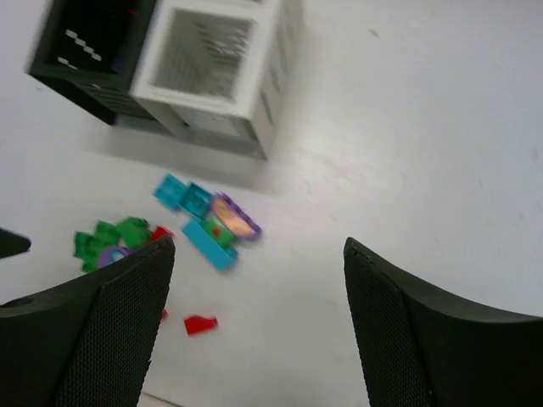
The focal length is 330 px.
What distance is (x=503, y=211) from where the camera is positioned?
35.7cm

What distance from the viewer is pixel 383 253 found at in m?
0.37

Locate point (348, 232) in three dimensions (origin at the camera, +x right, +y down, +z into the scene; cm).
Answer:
(8.6, 2.7, 37.4)

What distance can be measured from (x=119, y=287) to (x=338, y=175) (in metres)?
0.32

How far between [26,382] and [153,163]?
0.38m

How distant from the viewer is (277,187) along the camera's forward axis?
0.39 m

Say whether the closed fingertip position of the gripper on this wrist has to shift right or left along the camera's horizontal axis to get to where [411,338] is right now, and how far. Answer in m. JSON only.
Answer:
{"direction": "right", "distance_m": 0.039}

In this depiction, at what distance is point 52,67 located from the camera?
297mm

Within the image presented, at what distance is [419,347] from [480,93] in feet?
1.32

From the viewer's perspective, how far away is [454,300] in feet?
0.27

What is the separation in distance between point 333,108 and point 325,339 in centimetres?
26.5

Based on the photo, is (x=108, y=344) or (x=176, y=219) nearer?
(x=108, y=344)

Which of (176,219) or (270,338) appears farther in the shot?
(176,219)

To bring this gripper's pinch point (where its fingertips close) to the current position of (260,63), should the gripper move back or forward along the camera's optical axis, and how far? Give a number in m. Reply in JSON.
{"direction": "forward", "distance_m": 0.126}

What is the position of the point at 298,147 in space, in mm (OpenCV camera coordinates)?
(31, -72, 394)

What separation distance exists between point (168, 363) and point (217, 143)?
0.864ft

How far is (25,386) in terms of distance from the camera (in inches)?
2.51

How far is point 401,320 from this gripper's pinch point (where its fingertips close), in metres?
0.08

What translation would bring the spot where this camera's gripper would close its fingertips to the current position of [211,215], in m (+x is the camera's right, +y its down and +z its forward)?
(-0.061, -0.008, 0.226)

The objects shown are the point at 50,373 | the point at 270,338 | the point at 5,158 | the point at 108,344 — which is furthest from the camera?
the point at 5,158

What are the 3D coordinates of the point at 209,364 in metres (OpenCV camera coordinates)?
(-0.070, 0.175, 0.372)

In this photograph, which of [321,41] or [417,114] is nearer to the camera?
[417,114]

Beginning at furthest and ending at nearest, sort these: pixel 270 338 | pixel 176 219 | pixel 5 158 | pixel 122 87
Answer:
1. pixel 5 158
2. pixel 176 219
3. pixel 270 338
4. pixel 122 87

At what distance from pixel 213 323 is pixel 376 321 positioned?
0.975 feet

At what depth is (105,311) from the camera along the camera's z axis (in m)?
0.09

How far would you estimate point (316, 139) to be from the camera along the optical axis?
0.39m

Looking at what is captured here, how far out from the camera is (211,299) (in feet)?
1.25
